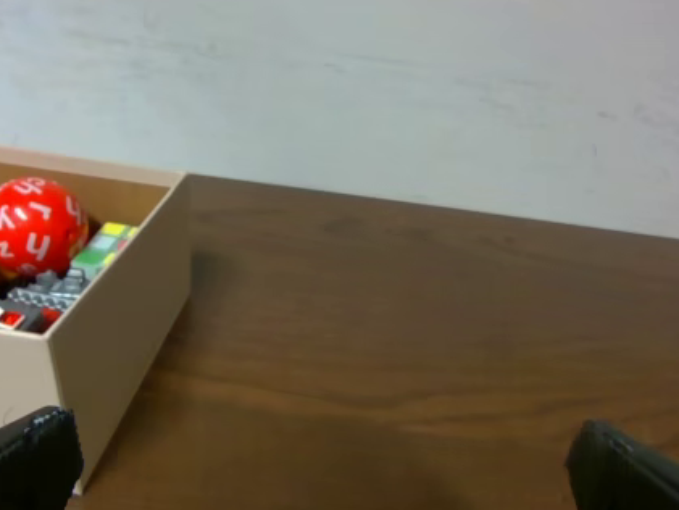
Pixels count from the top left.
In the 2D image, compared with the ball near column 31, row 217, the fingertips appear lower.
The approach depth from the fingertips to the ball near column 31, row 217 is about 22.4 centimeters.
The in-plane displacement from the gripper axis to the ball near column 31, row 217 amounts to 17.5 centimeters left and 3.3 centimeters down.
